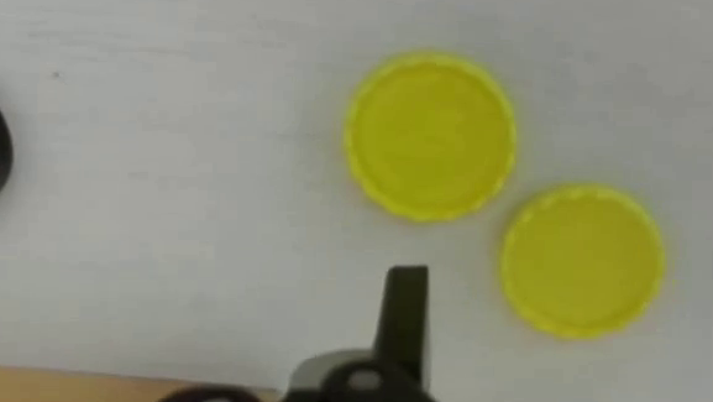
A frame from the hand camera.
<question>I'd like the distance from the camera to the point at (169, 4). (Unit: m)</question>
<answer>0.164</answer>
<question>So how far away from us is the point at (691, 111) in this picture in m?</question>
<answer>0.158</answer>
<question>Estimate how far the point at (481, 311) lies from the point at (415, 3) in the physical scene. (Unit: m)</question>
<answer>0.063</answer>
<question>What distance is the point at (662, 360) from the camera at in m?</question>
<answer>0.180</answer>
<question>What depth would a depth sensor at the camera report for the point at (415, 3) in m?</question>
<answer>0.157</answer>
<question>Nearer to camera: the point at (481, 311), or the point at (534, 31)?</question>
<answer>point at (534, 31)</answer>
